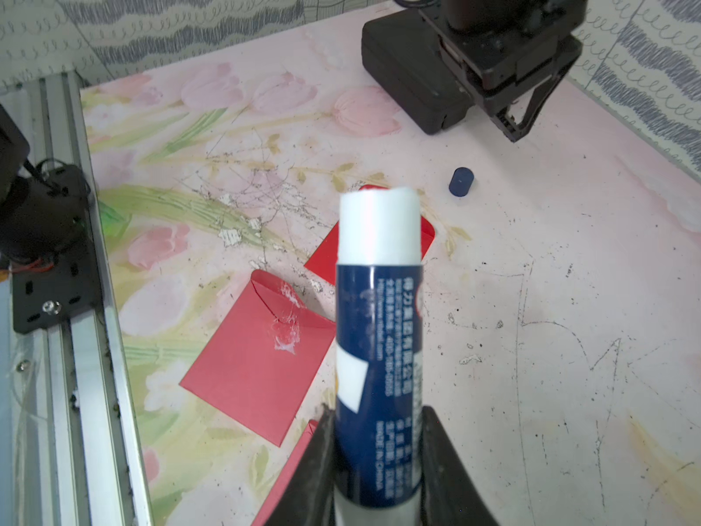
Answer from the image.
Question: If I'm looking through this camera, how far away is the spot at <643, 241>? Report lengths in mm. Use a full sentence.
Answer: Measured from the camera, the spot at <643, 241> is 329 mm away.

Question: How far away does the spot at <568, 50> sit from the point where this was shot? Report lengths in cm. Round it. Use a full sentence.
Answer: The spot at <568, 50> has a depth from the camera of 17 cm.

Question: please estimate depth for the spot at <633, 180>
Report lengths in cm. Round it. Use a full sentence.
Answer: The z-distance from the camera to the spot at <633, 180> is 37 cm.

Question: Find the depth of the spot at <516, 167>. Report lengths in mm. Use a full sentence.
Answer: The spot at <516, 167> appears at a camera distance of 385 mm.

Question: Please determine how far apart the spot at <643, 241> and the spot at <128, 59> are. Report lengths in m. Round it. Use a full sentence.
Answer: The spot at <643, 241> and the spot at <128, 59> are 0.80 m apart.

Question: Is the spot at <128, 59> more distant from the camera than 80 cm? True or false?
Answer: false

